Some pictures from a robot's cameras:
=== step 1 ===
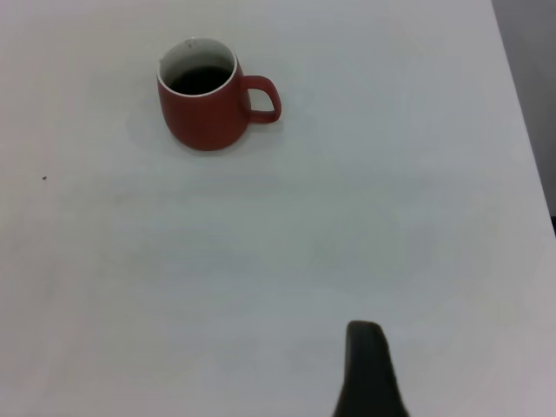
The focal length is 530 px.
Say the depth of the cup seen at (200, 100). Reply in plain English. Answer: About 457mm from the camera.
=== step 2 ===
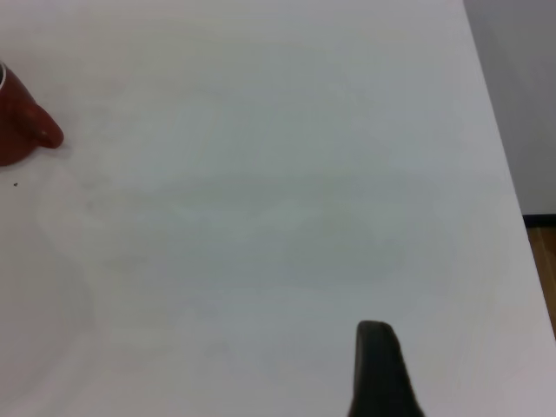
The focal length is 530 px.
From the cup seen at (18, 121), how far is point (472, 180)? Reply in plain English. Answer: It comes to 368mm.
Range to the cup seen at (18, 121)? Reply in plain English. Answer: 405mm, roughly.
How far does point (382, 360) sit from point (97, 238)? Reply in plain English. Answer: ~349mm
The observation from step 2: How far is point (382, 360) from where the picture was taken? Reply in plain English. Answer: That's 104mm.
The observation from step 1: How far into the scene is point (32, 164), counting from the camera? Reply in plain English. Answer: 513mm from the camera.
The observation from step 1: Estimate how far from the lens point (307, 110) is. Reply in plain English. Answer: Roughly 534mm from the viewpoint.
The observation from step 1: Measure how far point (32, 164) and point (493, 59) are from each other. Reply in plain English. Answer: 475mm
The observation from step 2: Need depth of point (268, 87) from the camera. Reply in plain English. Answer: It's 492mm away.
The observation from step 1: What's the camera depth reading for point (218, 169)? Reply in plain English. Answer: It's 504mm away.
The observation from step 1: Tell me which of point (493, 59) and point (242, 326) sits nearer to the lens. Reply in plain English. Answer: Looks like point (242, 326).
